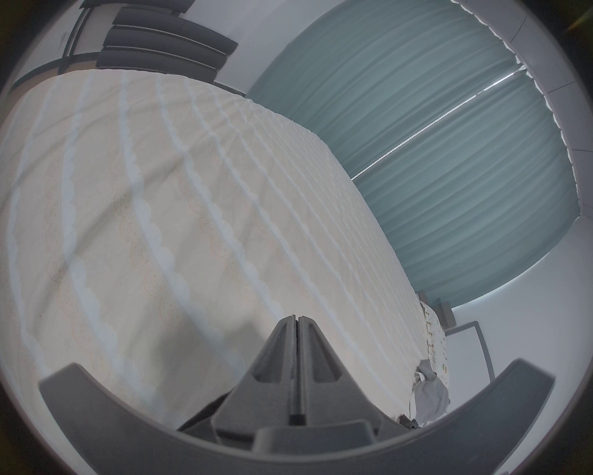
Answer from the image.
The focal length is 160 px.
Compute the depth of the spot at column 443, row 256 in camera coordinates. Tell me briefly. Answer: Maybe 115.6 centimetres.
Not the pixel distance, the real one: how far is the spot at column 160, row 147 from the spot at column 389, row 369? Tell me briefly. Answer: 64.5 centimetres
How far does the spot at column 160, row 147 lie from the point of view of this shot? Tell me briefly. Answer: 15.8 centimetres, roughly.
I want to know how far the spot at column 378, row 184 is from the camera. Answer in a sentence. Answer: The spot at column 378, row 184 sits about 127.0 centimetres away.
